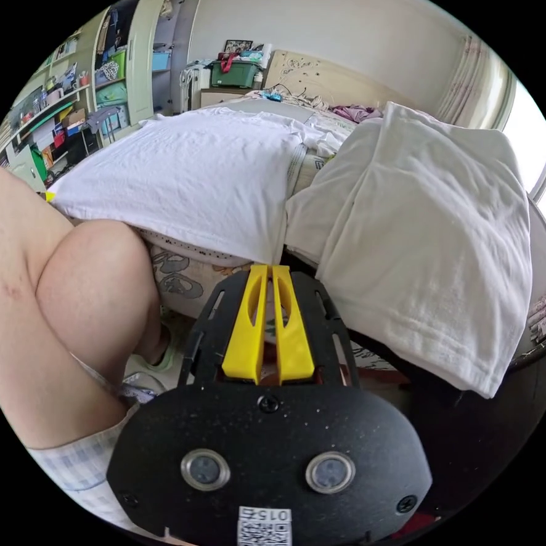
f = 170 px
Q1. Please give distance of the point located at (185, 173) from the spot at (263, 126).
A1. about 0.398m

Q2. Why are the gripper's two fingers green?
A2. The gripper's fingers are yellow, not green.

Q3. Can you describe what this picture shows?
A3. A black gripper points toward white garments, one spread out flat and another bunched up beside it, with a person's bare legs on the left and cluttered shelves in the background.

Q4. Is the spot at (299, 224) less than 0.3m from the camera?
A4. yes

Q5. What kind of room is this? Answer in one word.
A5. Bedroom

